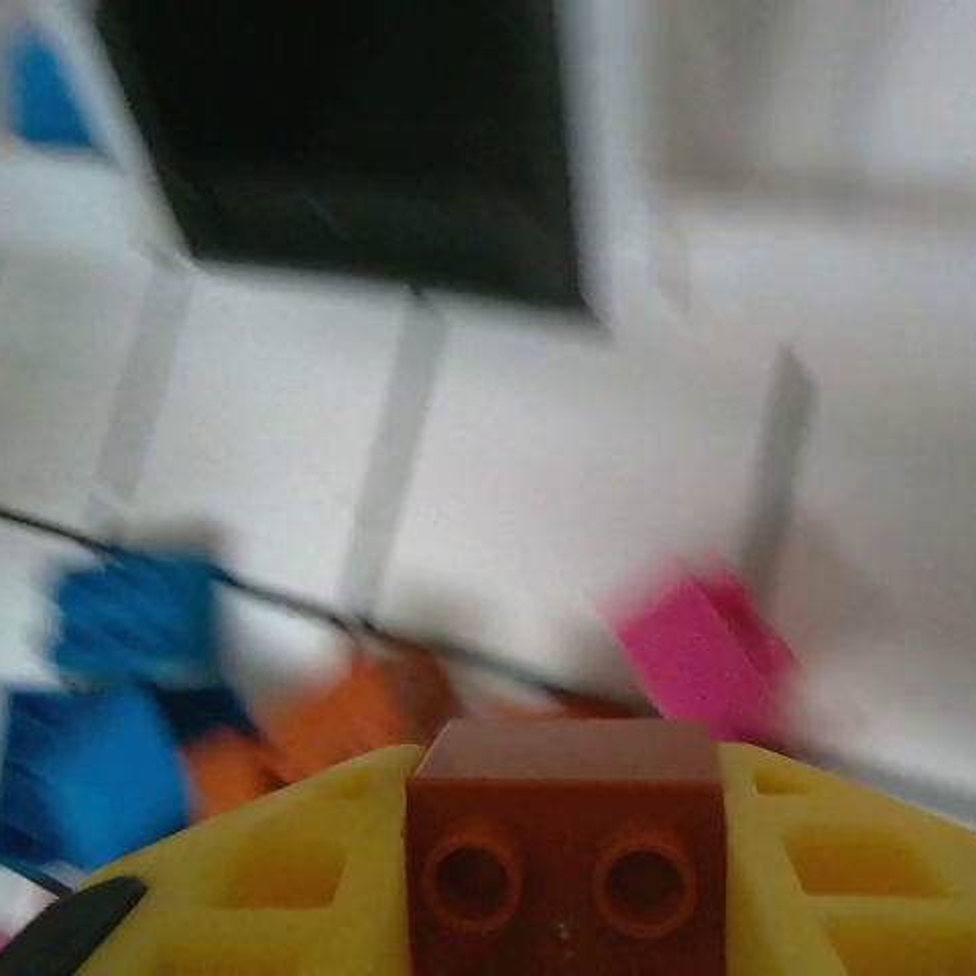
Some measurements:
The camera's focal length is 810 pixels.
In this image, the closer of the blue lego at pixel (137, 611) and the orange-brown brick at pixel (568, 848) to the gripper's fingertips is the orange-brown brick.
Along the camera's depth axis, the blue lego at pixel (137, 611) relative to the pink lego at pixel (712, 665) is farther.
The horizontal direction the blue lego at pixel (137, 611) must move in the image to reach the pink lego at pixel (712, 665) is right.
